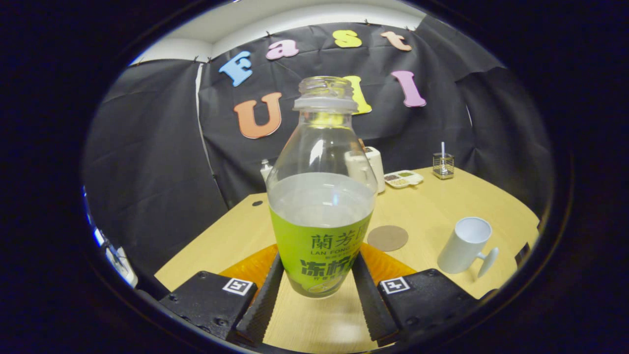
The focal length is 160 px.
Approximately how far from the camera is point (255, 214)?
22.75 inches

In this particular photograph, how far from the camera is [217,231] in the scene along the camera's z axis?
46.0 centimetres

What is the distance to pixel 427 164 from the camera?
2.584 ft

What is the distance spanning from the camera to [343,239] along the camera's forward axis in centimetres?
7.7

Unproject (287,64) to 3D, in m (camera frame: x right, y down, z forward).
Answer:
(-0.191, -0.797, 0.677)

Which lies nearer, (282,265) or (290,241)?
(290,241)

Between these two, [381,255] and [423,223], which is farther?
[423,223]

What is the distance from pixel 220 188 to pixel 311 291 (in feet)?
3.230

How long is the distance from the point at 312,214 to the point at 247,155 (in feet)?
2.939

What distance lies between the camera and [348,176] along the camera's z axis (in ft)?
0.253

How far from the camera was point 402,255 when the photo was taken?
0.246 metres

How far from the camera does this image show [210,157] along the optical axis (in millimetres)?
809

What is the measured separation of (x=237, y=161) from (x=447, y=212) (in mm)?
1015

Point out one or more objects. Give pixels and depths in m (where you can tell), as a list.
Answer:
- white container (369, 167)
- bottle (322, 196): 0.074 m

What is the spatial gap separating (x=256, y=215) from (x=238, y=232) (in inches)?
5.01

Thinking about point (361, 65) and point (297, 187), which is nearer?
point (297, 187)

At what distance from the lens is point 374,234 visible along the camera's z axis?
0.341 metres

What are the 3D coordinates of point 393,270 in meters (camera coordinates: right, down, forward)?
(0.051, 0.071, 0.082)
